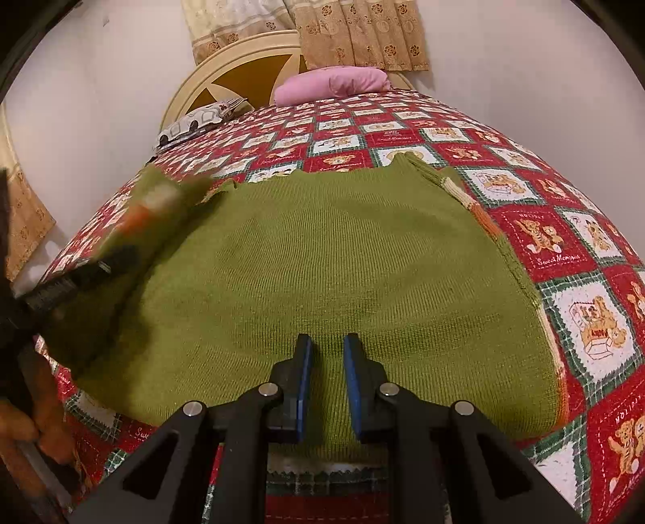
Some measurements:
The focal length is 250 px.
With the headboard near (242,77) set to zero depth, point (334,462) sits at -1069 millimeters.
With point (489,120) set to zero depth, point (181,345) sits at -1124 millimeters.
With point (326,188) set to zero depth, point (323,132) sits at 231 millimeters.
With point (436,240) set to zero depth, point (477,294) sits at -34 millimeters.
